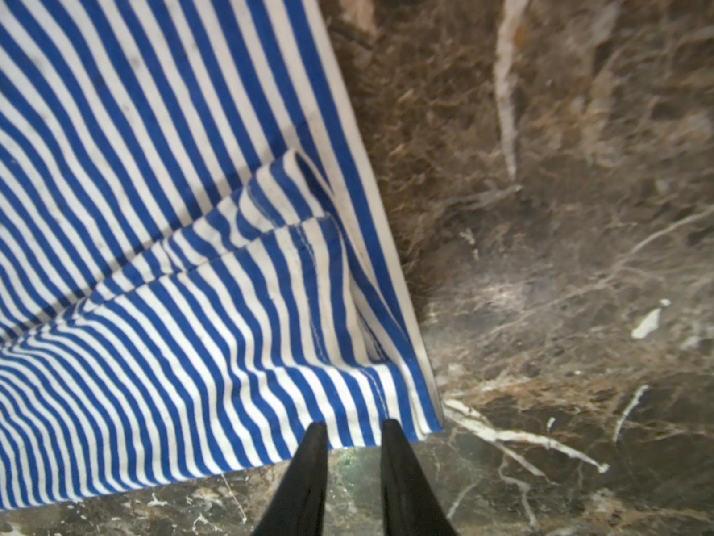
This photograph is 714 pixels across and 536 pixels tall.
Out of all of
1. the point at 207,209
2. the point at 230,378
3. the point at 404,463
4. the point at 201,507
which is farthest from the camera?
the point at 201,507

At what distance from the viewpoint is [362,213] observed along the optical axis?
0.094 meters

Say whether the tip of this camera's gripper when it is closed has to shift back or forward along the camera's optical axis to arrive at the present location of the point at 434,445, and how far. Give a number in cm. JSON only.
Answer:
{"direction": "forward", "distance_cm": 3.8}

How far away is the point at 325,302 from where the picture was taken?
0.343 feet

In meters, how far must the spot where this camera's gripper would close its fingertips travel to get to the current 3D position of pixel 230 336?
0.059

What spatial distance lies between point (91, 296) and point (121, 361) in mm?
31

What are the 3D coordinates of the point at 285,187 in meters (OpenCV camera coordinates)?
(-0.021, -0.022, 0.088)

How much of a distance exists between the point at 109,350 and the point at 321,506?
0.365 ft

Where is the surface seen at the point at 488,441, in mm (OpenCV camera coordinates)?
(56, 69, 129)

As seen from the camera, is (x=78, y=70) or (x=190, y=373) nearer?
(x=78, y=70)

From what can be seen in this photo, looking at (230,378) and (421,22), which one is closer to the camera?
(421,22)

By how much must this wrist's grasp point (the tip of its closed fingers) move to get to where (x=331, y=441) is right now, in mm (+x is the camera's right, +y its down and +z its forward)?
(-11, 21, 36)

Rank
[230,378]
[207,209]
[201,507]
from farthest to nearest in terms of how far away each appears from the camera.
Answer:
[201,507] > [230,378] > [207,209]

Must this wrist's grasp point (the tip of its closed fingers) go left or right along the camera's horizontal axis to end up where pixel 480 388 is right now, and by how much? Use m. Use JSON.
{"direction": "right", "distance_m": 0.049}

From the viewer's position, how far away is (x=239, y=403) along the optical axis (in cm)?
13.1

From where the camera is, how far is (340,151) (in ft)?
0.288

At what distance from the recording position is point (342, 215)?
0.311 ft

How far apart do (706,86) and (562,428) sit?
113 millimetres

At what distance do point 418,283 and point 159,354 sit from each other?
11.1 cm

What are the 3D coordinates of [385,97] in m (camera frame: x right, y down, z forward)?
(0.008, -0.044, 0.083)

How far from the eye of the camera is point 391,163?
9.0 centimetres

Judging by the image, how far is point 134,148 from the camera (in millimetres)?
94

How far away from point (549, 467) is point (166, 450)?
0.178m

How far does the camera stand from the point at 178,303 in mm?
114

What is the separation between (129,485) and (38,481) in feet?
0.209

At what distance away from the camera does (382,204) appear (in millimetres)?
95
